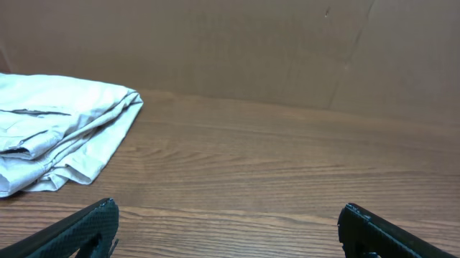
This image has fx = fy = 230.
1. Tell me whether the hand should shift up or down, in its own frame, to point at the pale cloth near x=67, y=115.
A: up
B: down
B
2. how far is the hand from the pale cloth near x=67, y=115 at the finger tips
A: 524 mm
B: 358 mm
B
